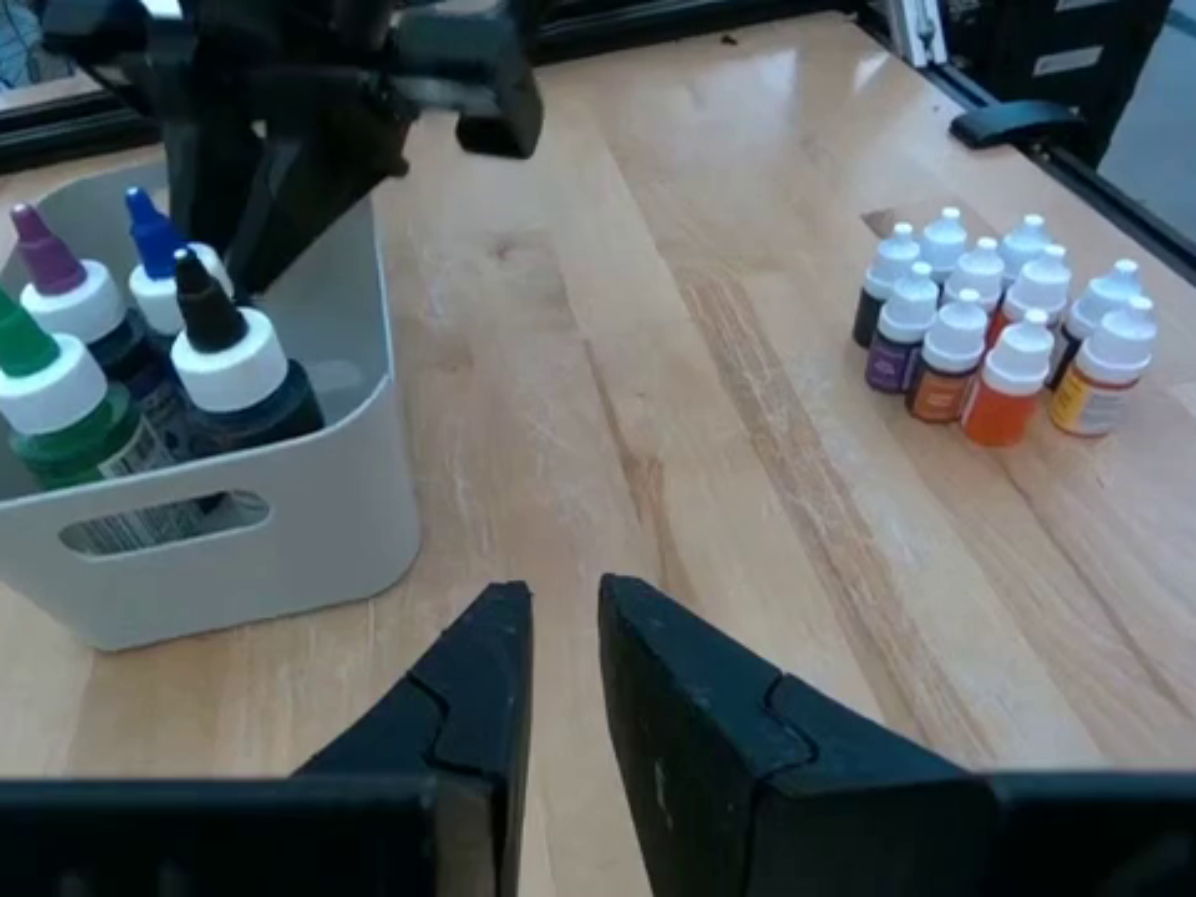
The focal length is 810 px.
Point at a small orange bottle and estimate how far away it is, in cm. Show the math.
Pixel: (1005, 389)
Opposite edges: (983, 445), (1040, 310)
Apparent size = sqrt((1040 - 983)^2 + (445 - 310)^2) = 147 px
Real size ≈ 4.7 cm
Distance from the camera = focal length * real size / apparent size = 810 * 4.7 / 147 = 25.9 cm
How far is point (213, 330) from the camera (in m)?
0.203
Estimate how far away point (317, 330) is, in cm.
37.0
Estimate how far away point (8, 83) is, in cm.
280.9
